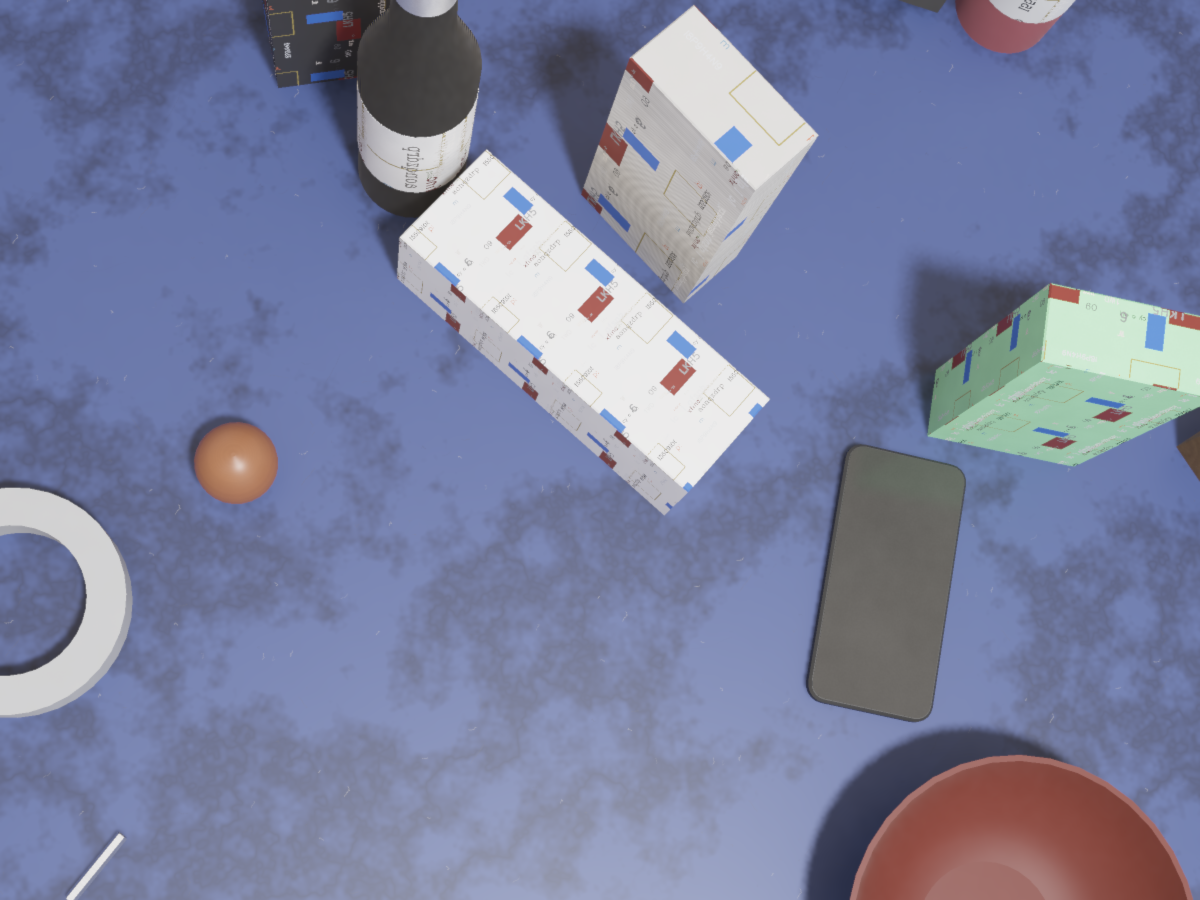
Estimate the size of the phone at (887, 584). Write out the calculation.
Physical size ≈ 14.6 cm
Edge pixels: (866, 712), (909, 455)
Size in pixels = √((909 − 866)² + (712 − 455)²) = 261 px
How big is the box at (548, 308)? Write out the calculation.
Physical size ≈ 19.7 cm
Edge pixels: (431, 205), (717, 457)
Size in pixels = √((717 − 431)² + (457 − 205)²) = 381 px
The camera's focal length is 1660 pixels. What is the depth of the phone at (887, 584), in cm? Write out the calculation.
Depth = focal length × physical size / size in pixels = 1660 × 14.6 / 261 = 92.9 cm
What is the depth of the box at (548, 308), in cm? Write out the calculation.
Depth = focal length × physical size / size in pixels = 1660 × 19.7 / 381 = 85.8 cm
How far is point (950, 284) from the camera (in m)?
0.97
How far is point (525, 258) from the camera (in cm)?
86.1
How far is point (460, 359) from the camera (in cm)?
91.7
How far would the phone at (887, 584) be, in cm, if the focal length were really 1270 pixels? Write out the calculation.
Depth = focal length × physical size / size in pixels = 1270 × 14.6 / 261 = 71.0 cm
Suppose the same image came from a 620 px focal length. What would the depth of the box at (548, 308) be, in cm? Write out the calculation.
Depth = focal length × physical size / size in pixels = 620 × 19.7 / 381 = 32.1 cm
